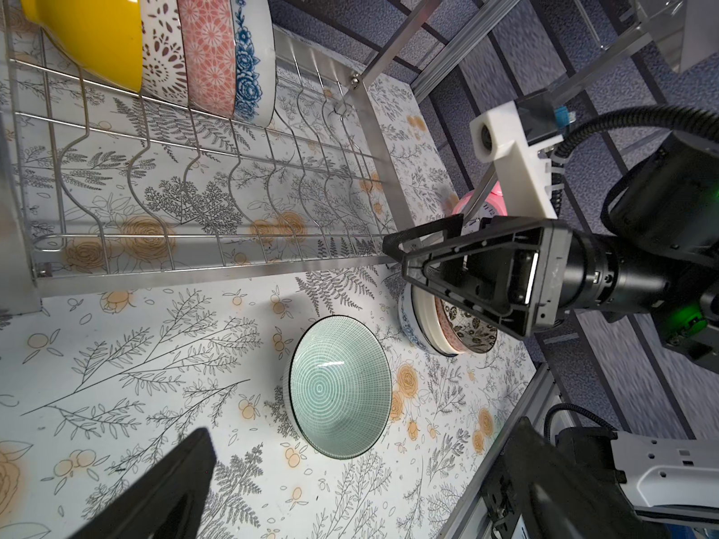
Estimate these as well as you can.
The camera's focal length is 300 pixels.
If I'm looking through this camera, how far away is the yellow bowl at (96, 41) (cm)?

Around 20.3 cm

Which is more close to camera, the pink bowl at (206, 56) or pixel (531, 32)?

The pink bowl at (206, 56)

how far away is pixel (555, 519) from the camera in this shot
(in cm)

Around 7.4 cm

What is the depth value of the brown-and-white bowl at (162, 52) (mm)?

Around 219 mm

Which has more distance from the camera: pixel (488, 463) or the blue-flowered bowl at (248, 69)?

Pixel (488, 463)

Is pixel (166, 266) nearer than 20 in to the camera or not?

Yep

